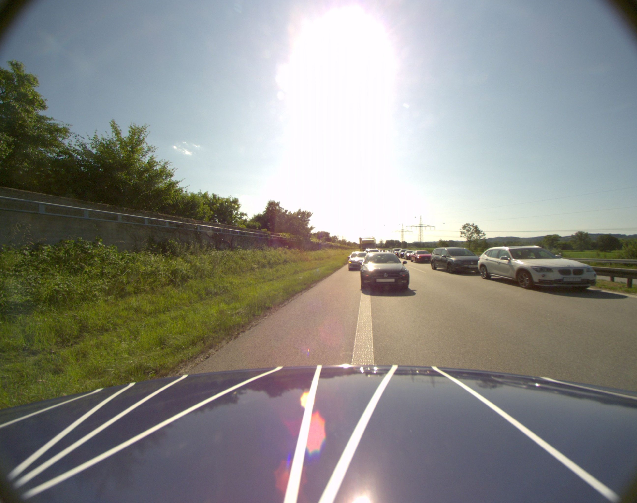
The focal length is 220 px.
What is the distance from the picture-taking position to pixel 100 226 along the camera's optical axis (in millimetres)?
6306

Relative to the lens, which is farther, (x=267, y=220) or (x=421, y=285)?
(x=267, y=220)

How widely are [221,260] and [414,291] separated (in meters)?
8.72

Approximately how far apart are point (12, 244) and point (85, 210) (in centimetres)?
169

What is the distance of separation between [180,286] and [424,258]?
23.3 meters

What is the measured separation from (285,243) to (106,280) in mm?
16187

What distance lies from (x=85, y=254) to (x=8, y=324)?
218cm

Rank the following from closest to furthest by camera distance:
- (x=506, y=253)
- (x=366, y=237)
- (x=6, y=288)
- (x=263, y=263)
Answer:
1. (x=6, y=288)
2. (x=506, y=253)
3. (x=263, y=263)
4. (x=366, y=237)

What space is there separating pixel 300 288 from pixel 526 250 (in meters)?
9.49

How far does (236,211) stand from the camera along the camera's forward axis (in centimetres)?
1574

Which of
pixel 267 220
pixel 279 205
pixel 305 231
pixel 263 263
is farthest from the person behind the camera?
pixel 305 231

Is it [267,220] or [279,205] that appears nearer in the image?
[279,205]

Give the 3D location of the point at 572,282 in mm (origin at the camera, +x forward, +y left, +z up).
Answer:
(7061, -7985, -887)

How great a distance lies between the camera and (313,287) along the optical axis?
1025 centimetres

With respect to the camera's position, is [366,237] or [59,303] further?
[366,237]

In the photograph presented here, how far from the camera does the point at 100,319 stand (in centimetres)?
479

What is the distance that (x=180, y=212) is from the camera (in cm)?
1065

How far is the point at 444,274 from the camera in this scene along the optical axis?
1375 cm

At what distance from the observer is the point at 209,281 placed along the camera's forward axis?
7923 millimetres

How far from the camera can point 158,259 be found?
7.68 metres

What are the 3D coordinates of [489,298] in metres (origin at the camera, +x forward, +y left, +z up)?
(7.37, -5.58, -1.45)

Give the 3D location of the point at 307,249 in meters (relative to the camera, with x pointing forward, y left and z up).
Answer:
(29.59, 1.60, 0.63)

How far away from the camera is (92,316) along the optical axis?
15.6 ft
